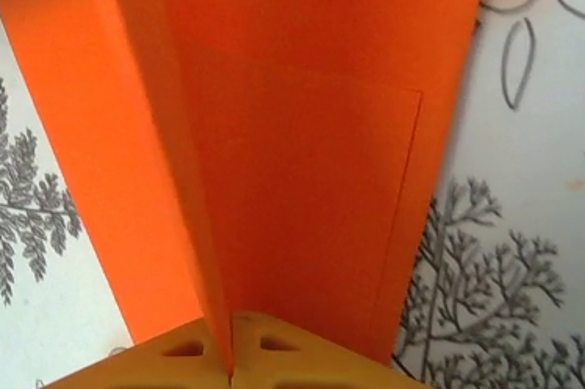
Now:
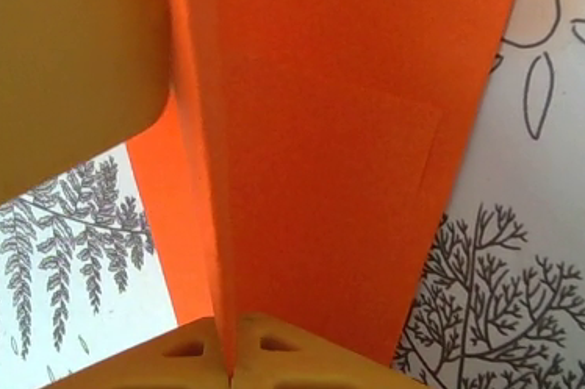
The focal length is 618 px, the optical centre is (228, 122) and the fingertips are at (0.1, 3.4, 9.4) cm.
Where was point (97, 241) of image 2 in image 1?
[10, 224]
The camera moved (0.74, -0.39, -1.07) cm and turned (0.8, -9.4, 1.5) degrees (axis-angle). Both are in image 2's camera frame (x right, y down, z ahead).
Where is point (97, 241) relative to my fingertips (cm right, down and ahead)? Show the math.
Same point in image 1: (10, 224)
Lens distortion: small
Corrected for the turn = (10, 224) rotated by (-0.8, 9.4, -1.5) degrees = (121, 233)
Shift in x = 121 − 97 = 24 px
Pixels from centre = 121 − 228 = -107 px
Depth = (focal length × move right − pixels from centre × move ahead) / shift = (618 × 0.74 − (-107) × (-1.07)) / 24 = (457.32 − 114.49) / 24 = 342.83 / 24 = 14.3 cm
Right of the camera = (x − centre x) × depth / focal length = (97 − 228) × 14.3 / 618 = -3.0 cm
Down from the camera = (y − centre y) × depth / focal length = (241 − 122) × 14.3 / 618 = 2.8 cm
From the fingertips = (right, down, depth) − fingertips = (-3.0, 2.8, 14.3) − (0.1, 3.4, 9.4) = (-3.1, -0.6, 4.9) cm
Would closing now pinch that exact spot? no
